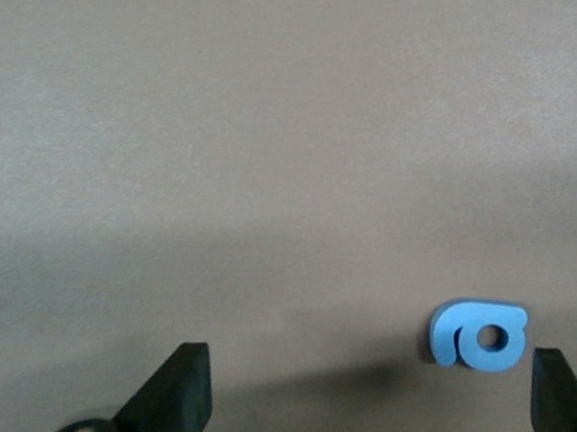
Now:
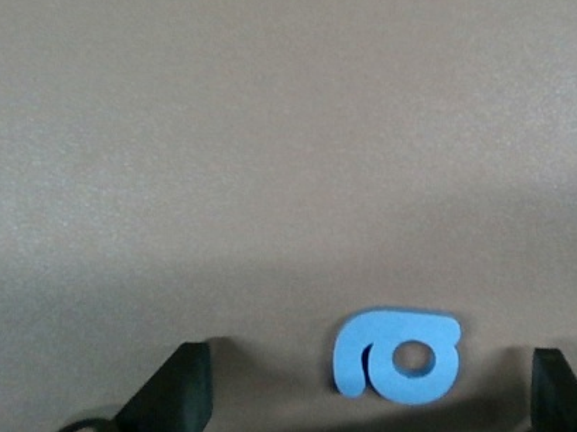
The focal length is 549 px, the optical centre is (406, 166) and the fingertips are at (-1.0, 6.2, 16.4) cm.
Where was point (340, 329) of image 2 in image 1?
[436, 317]
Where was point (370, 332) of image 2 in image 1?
[460, 318]
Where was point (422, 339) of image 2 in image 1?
[498, 324]
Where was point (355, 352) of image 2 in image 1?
[449, 333]
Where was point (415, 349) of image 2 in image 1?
[492, 331]
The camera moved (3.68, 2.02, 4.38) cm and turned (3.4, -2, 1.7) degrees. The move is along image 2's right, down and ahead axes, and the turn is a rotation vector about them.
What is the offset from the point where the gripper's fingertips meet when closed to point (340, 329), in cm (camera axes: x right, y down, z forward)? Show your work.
Match in image 1: (436, 317)
Lens distortion: small
With the camera's turn undone = (436, 317) rotated by (-3.4, 2, -1.7) degrees = (461, 352)
Parallax in x = 461 − 340 = 121 px
Pixels from centre = 461 − 406 = 55 px
Depth = (focal length × move right − pixels from centre × move ahead) / parallax = (549 × 3.68 − 55 × 4.38) / 121 = (2020.32 − 240.9) / 121 = 1779.42 / 121 = 14.7 cm
Right of the camera = (x − centre x) × depth / focal length = (340 − 406) × 14.7 / 549 = -1.8 cm
Down from the camera = (y − centre y) × depth / focal length = (329 − 166) × 14.7 / 549 = 4.4 cm
From the fingertips = (right, down, depth) − fingertips = (-1.8, 4.4, 14.7) − (-1.0, 6.2, 16.4) = (-0.8, -1.8, -1.7) cm
Would closing now pinch that exact spot? no
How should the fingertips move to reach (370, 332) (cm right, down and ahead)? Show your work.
Match in image 1: (460, 318)
Lens distortion: small
With the camera's turn undone = (460, 318) rotated by (-3.4, 2, -1.7) degrees = (486, 352)
Parallax in x = 486 − 370 = 116 px
Pixels from centre = 486 − 406 = 80 px
Depth = (focal length × move right − pixels from centre × move ahead) / parallax = (549 × 3.68 − 80 × 4.38) / 116 = (2020.32 − 350.4) / 116 = 1669.92 / 116 = 14.4 cm
Right of the camera = (x − centre x) × depth / focal length = (370 − 406) × 14.4 / 549 = -0.9 cm
Down from the camera = (y − centre y) × depth / focal length = (332 − 166) × 14.4 / 549 = 4.4 cm
From the fingertips = (right, down, depth) − fingertips = (-0.9, 4.4, 14.4) − (-1.0, 6.2, 16.4) = (0.1, -1.8, -2.0) cm
Would closing now pinch that exact spot? no
